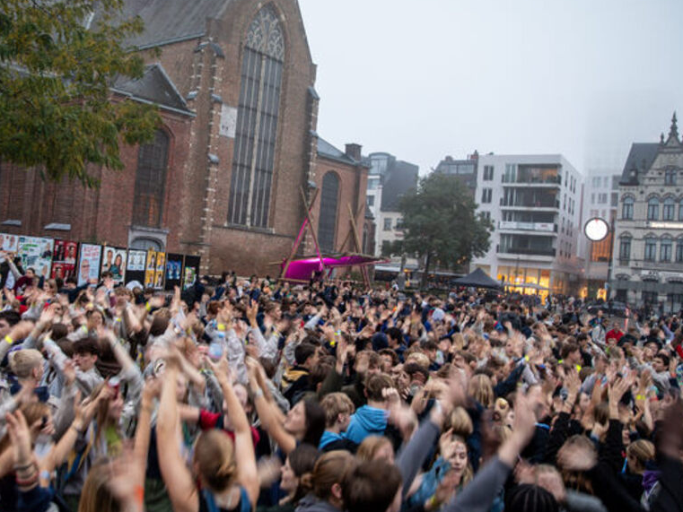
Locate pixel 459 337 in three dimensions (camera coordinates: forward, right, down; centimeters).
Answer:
(959, 176, 124)

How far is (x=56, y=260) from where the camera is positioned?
16001 mm

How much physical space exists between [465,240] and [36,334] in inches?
2185

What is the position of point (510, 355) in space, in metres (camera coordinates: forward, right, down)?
(9.51, 2.49, 1.48)

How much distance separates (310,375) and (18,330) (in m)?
2.76

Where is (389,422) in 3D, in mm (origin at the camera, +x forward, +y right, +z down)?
(4900, 367, 1312)

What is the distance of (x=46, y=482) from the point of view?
2.79 meters

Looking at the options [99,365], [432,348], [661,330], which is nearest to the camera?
[99,365]

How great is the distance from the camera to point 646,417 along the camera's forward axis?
19.5 ft

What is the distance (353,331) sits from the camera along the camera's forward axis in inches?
456

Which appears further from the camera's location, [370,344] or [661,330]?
[661,330]

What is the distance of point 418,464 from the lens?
3216 mm

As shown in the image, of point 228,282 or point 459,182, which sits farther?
point 459,182

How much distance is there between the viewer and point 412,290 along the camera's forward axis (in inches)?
1501

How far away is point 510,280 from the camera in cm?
7991

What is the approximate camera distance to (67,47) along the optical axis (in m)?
12.2

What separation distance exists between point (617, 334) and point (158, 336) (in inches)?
534

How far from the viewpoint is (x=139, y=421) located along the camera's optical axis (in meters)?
2.99

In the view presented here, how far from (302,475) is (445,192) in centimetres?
5703

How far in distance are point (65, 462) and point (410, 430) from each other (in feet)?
8.20

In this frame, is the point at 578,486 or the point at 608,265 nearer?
the point at 578,486

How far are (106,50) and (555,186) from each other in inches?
2839

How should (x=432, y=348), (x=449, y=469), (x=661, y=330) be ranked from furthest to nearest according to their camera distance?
(x=661, y=330), (x=432, y=348), (x=449, y=469)
